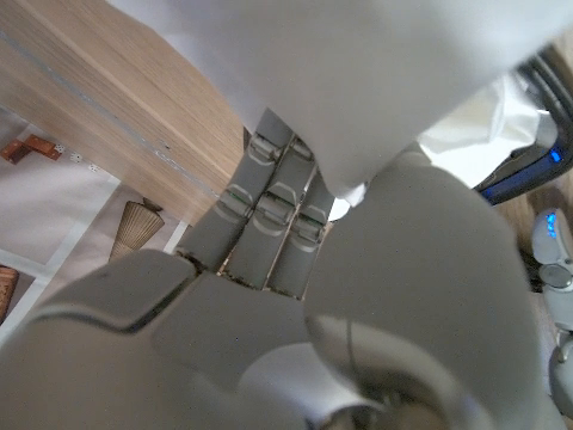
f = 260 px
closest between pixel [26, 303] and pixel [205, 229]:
pixel [205, 229]
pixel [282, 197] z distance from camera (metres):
0.10
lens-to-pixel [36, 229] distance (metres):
0.47
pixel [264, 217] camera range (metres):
0.09
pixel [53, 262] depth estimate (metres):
0.48
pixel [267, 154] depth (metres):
0.10
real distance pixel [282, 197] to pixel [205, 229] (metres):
0.03
